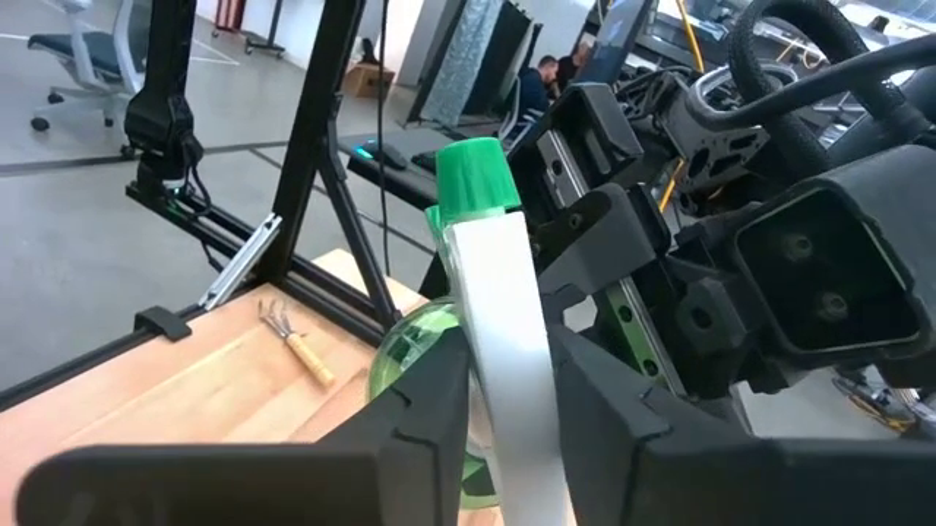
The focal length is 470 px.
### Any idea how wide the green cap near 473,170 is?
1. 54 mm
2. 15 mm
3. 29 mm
2

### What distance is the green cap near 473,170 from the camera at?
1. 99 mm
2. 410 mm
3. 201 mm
1

